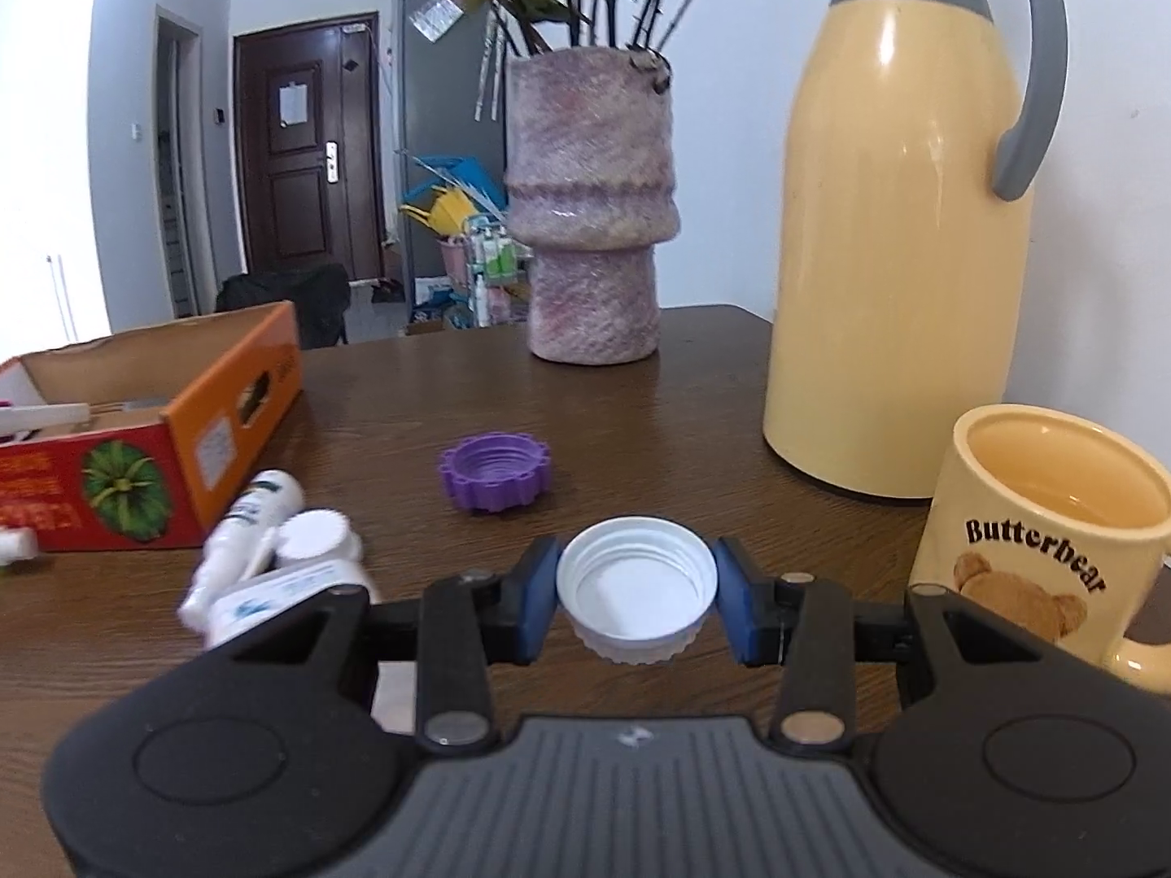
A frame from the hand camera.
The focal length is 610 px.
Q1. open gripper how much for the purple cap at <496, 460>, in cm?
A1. 5

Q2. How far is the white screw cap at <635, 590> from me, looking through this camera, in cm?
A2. 13

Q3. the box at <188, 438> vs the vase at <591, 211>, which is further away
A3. vase

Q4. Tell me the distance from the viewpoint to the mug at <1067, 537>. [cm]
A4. 14

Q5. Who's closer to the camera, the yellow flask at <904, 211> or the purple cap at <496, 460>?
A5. yellow flask

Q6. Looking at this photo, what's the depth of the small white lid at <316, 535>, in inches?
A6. 9

